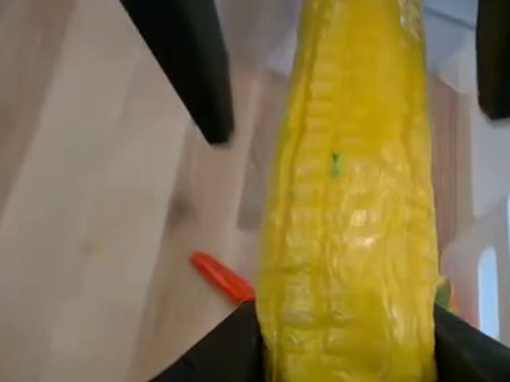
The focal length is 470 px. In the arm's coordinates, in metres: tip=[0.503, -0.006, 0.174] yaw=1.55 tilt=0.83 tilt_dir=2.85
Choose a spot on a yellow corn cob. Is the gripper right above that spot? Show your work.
Yellow corn cob: pixel (348, 282)
Where the gripper would land: (337, 319)
Error right in the image ≈ -0.009 m (as if seen from straight overhead; perspective puts the point's pixel right of the landing spot)
Error up in the image ≈ -0.002 m
Image right, in the arm's axes = (cos(yaw), sin(yaw)) = (cos(1.55), sin(1.55)) = (0.021, 1.000)
Image up, in the arm's axes = (-sin(yaw), cos(yaw)) = (-1.000, 0.021)
Move = error right × image right + error up × image up = -0.009 × (0.021, 1.000) + (-0.002) × (-1.000, 0.021) = (0.002, -0.009) m
New position = tip + move = (0.503, -0.006) + (0.002, -0.009) = (0.505, -0.015) m
Length of the move = √(0.002² + (-0.009)²) = 0.009 m
Lined up (within 0.02 m)? 0.009 < 0.02, so yes
